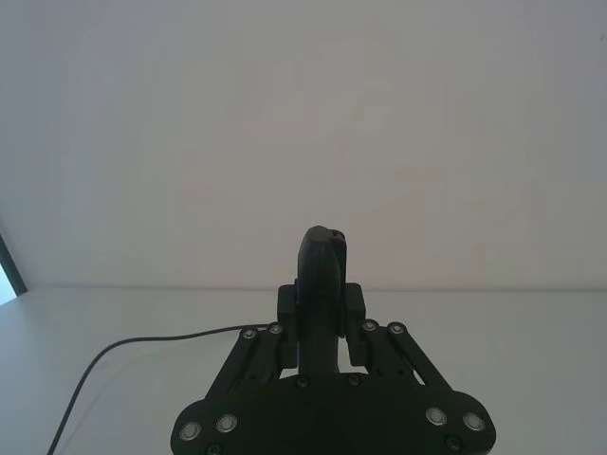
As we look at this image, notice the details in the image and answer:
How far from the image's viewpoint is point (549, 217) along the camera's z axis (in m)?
0.43

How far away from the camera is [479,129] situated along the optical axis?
410 millimetres

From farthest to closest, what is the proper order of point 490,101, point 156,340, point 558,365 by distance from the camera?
1. point 156,340
2. point 490,101
3. point 558,365

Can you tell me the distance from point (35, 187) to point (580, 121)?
738mm

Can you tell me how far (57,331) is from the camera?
0.51m

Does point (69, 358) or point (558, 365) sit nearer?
point (558, 365)

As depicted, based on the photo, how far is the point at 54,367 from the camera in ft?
1.45

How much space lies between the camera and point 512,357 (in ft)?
1.17

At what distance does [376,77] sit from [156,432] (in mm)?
418

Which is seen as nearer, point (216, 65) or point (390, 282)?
point (216, 65)

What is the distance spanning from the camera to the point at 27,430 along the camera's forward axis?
1.165ft

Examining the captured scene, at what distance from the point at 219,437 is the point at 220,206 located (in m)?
0.46

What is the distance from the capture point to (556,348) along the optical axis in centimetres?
36.4

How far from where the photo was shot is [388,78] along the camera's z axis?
409mm

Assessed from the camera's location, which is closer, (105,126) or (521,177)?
(521,177)

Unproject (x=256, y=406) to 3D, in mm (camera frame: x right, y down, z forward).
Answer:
(-13, 49, 102)

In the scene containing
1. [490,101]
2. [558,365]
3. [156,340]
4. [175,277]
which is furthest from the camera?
[175,277]

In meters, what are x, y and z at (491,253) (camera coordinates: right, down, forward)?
(0.235, 0.033, 0.468)

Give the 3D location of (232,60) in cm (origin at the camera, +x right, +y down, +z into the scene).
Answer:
(-8.5, -19.7, 43.6)

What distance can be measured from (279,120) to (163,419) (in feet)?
1.13

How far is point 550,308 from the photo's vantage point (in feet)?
1.38

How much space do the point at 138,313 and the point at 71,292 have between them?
6.39 inches

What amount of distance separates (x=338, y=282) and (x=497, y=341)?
0.999 ft
